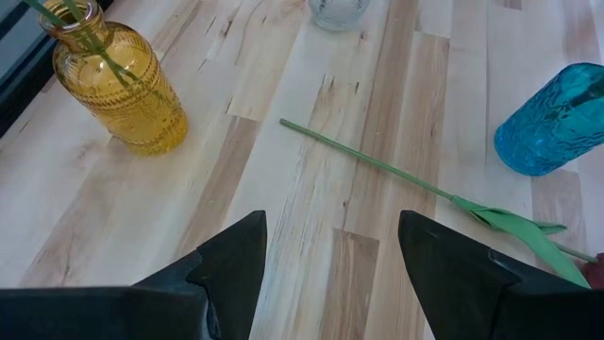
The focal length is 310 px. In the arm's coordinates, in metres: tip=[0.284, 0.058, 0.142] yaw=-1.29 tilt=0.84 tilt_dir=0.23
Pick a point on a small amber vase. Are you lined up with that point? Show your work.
Small amber vase: at (108, 70)
Going straight down, the gripper lands at: (308, 285)
Error right in the picture ≈ -0.140 m
Error up in the picture ≈ 0.121 m
Picture right, in the arm's axes = (cos(yaw), sin(yaw)) = (cos(-1.29), sin(-1.29)) = (0.277, -0.961)
Picture up, in the arm's axes = (-sin(yaw), cos(yaw)) = (0.961, 0.277)
Move = error right * picture right + error up * picture up = -0.140 * (0.277, -0.961) + 0.121 * (0.961, 0.277) = (0.078, 0.168) m
Target = tip + move = (0.284, 0.058) + (0.078, 0.168) = (0.362, 0.226) m
Distance to move = sqrt(0.078^2 + 0.168^2) = 0.185 m
Lined up (within 0.02 m)? 0.185 >= 0.02, so no
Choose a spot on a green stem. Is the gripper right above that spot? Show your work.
Green stem: at (293, 126)
Going straight down, the gripper lands at: (308, 285)
Error right in the picture ≈ -0.015 m
Error up in the picture ≈ 0.146 m
Picture right, in the arm's axes = (cos(yaw), sin(yaw)) = (cos(-1.29), sin(-1.29)) = (0.277, -0.961)
Picture up, in the arm's axes = (-sin(yaw), cos(yaw)) = (0.961, 0.277)
Move = error right * picture right + error up * picture up = -0.015 * (0.277, -0.961) + 0.146 * (0.961, 0.277) = (0.136, 0.055) m
Target = tip + move = (0.284, 0.058) + (0.136, 0.055) = (0.420, 0.113) m
Distance to move = sqrt(0.136^2 + 0.055^2) = 0.147 m
Lined up (within 0.02 m)? 0.147 >= 0.02, so no
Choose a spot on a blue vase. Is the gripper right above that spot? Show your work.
Blue vase: at (552, 130)
Going straight down, the gripper lands at: (308, 285)
Error right in the picture ≈ 0.195 m
Error up in the picture ≈ 0.111 m
Picture right, in the arm's axes = (cos(yaw), sin(yaw)) = (cos(-1.29), sin(-1.29)) = (0.277, -0.961)
Picture up, in the arm's axes = (-sin(yaw), cos(yaw)) = (0.961, 0.277)
Move = error right * picture right + error up * picture up = 0.195 * (0.277, -0.961) + 0.111 * (0.961, 0.277) = (0.161, -0.157) m
Target = tip + move = (0.284, 0.058) + (0.161, -0.157) = (0.445, -0.099) m
Distance to move = sqrt(0.161^2 + (-0.157)^2) = 0.225 m
Lined up (within 0.02 m)? 0.225 >= 0.02, so no
